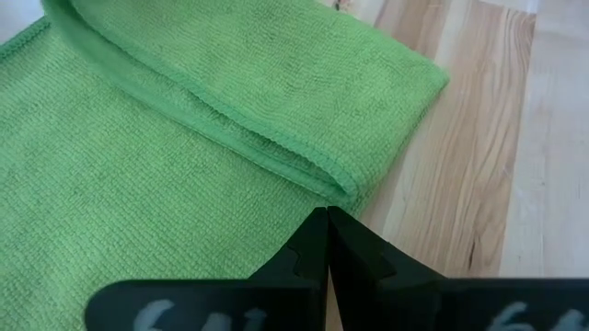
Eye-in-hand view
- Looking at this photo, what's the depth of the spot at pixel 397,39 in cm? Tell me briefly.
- Its depth is about 15.4 centimeters.
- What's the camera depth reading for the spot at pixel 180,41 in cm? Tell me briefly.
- It's about 14.6 centimeters away.
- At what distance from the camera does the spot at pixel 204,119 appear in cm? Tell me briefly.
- Its depth is about 13.1 centimeters.
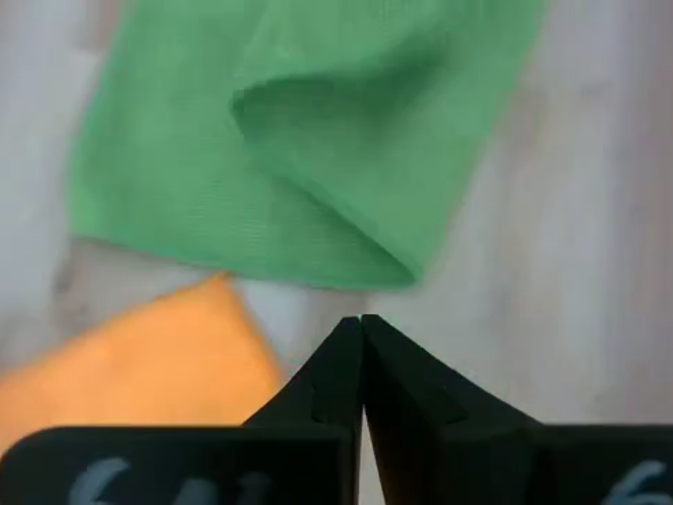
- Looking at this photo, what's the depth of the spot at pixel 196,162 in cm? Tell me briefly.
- Its depth is about 19.7 centimeters.
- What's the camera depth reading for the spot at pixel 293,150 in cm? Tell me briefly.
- It's about 19.8 centimeters away.
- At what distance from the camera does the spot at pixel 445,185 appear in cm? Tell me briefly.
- Its depth is about 19.5 centimeters.
